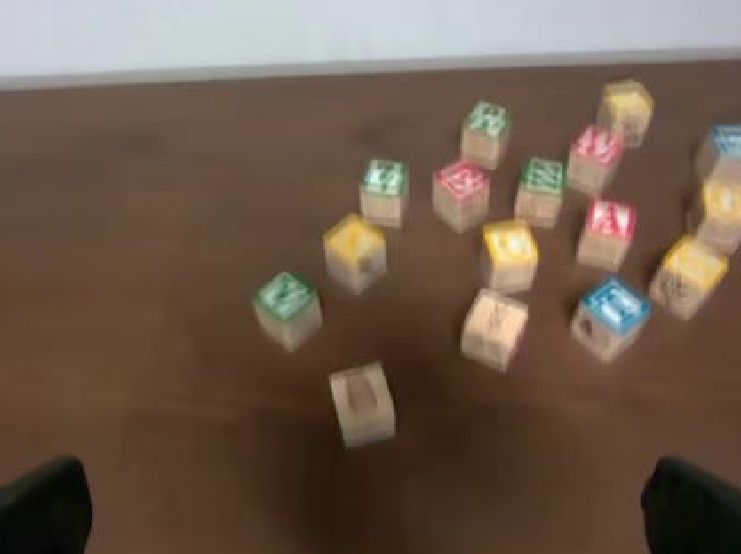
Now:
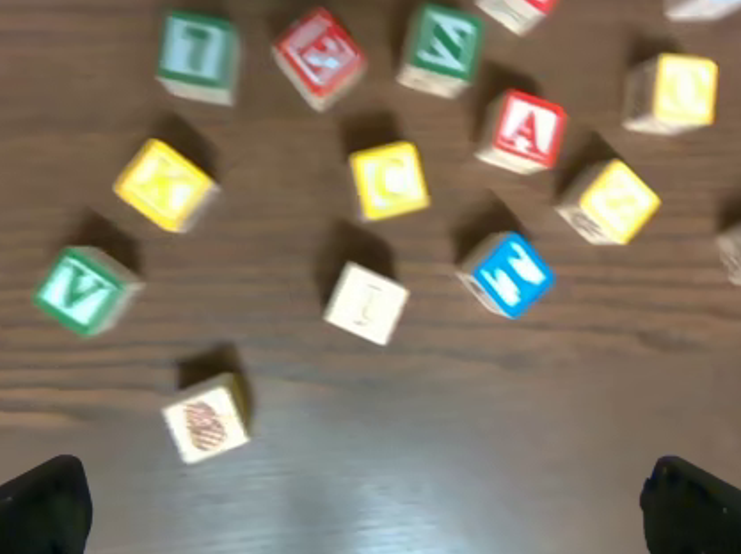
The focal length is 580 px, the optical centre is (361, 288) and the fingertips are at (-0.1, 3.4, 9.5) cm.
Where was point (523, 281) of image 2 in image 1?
[624, 306]
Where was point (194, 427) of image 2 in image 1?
[352, 393]
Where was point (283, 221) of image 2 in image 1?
[433, 286]
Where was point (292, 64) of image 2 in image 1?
[442, 180]
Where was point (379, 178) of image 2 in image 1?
[503, 240]
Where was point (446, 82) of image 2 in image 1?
[547, 200]
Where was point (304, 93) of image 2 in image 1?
[448, 218]
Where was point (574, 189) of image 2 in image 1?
[658, 270]
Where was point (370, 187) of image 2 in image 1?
[497, 246]
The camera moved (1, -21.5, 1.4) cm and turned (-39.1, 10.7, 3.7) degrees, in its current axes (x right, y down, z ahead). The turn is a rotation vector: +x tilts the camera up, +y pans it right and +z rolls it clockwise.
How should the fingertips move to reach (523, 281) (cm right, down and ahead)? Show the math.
Same point in image 1: (624, 306)
Lens distortion: small
Corrected for the turn = (624, 306) rotated by (39.1, -10.7, -3.7) degrees = (534, -157)
Parallax in y = -157 - 281 = -438 px
Pixels from centre = -157 - 288 = -445 px
Depth = (focal length * move down - pixels from centre * move ahead) / parallax = (580 * (-21.5) - (-445) * 1.4) / (-438) = (-12470 - (-623)) / (-438) = -11847 / (-438) = 27.0 cm
Right of the camera = (x - centre x) * depth / focal length = (523 - 361) * 27.0 / 580 = 7.5 cm
Down from the camera = (y - centre y) * depth / focal length = (281 - 288) * 27.0 / 580 = -0.3 cm
Offset = (right, down, depth) - fingertips = (7.5, -0.3, 27.0) - (-0.1, 3.4, 9.5) = (7.6, -3.7, 17.5) cm
Between the fingers? no
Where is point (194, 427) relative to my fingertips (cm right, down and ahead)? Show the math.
Same point in image 1: (352, 393)
Lens distortion: small
Corrected for the turn = (352, 393) rotated by (39.1, -10.7, -3.7) degrees = (223, -30)
Parallax in y = -30 - 427 = -457 px
Pixels from centre = -30 - 288 = -318 px
Depth = (focal length * move down - pixels from centre * move ahead) / parallax = (580 * (-21.5) - (-318) * 1.4) / (-457) = (-12470 - (-445.2)) / (-457) = -12024.8 / (-457) = 26.3 cm
Right of the camera = (x - centre x) * depth / focal length = (194 - 361) * 26.3 / 580 = -7.6 cm
Down from the camera = (y - centre y) * depth / focal length = (427 - 288) * 26.3 / 580 = 6.3 cm
Offset = (right, down, depth) - fingertips = (-7.6, 6.3, 26.3) - (-0.1, 3.4, 9.5) = (-7.5, 2.9, 16.8) cm
Between the fingers? no
